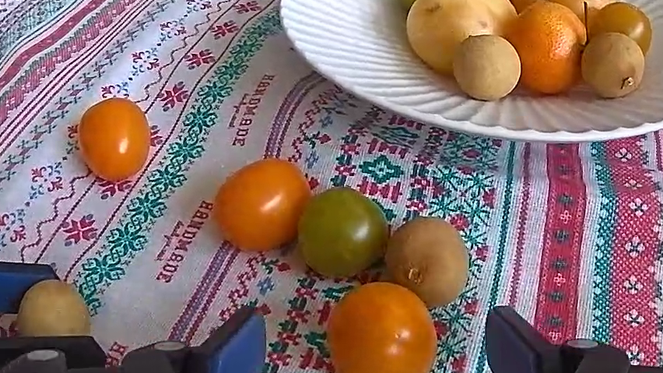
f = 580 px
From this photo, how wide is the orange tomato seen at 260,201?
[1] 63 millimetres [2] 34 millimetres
2
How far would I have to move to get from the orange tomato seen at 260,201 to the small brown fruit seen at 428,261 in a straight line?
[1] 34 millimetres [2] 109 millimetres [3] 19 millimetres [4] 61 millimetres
4
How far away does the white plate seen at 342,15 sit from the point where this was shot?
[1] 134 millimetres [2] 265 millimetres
2
